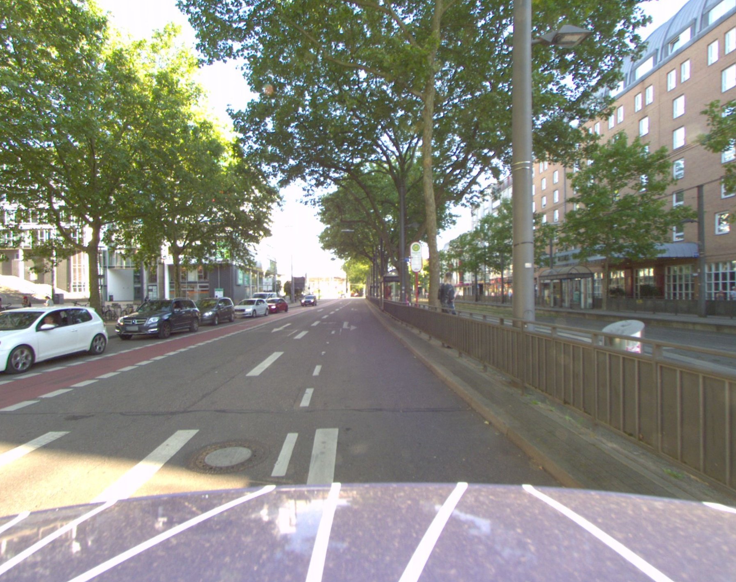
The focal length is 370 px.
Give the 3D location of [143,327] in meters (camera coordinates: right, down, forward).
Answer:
(-8.51, 1.38, 13.24)

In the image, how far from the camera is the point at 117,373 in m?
7.94

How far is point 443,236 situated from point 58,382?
129ft

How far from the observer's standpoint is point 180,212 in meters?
28.0

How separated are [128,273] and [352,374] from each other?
7524 cm

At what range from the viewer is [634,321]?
19221 mm

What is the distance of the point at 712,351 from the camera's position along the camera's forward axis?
11.1m

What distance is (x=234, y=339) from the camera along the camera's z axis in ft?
46.2

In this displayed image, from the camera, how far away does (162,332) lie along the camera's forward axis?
13.8 m

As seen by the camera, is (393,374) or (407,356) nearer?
(393,374)

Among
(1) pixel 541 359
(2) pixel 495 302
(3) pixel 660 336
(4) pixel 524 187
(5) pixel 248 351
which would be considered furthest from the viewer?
(2) pixel 495 302

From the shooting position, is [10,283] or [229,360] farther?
[10,283]

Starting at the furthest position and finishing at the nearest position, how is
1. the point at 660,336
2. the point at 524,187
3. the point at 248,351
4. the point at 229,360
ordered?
the point at 660,336 > the point at 248,351 > the point at 229,360 > the point at 524,187

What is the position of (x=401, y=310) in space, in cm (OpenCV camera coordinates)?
(131, 86, 1622)

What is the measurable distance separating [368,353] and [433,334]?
1.82 m

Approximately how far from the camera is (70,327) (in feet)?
30.2

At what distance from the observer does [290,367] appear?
8514mm

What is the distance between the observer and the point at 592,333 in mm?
15806

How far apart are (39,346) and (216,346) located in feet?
16.1

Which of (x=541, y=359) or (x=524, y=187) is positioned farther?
(x=524, y=187)

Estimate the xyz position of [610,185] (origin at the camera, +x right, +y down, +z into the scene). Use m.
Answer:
(13.94, -6.17, 23.35)

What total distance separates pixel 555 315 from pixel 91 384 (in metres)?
25.9

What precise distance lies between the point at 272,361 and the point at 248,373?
1356 mm
